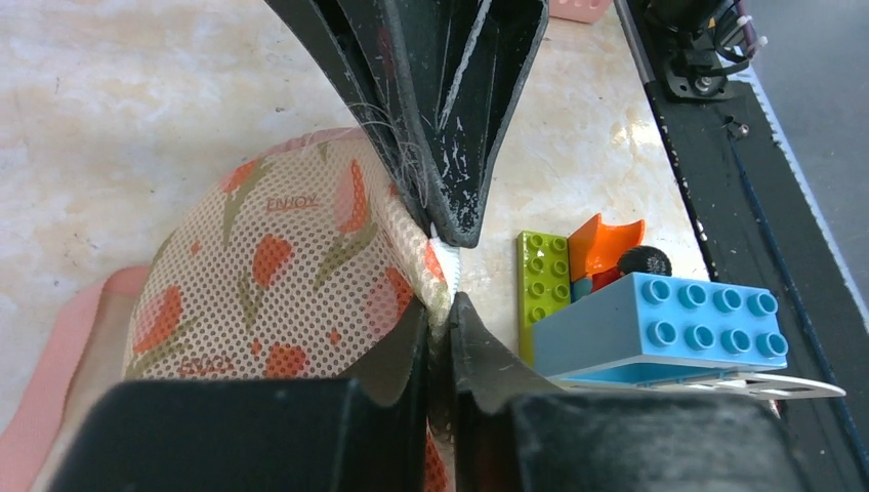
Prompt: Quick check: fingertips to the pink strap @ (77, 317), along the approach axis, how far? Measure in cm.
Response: approx. 3.4 centimetres

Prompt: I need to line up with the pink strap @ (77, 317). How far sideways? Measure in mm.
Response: left by 185 millimetres

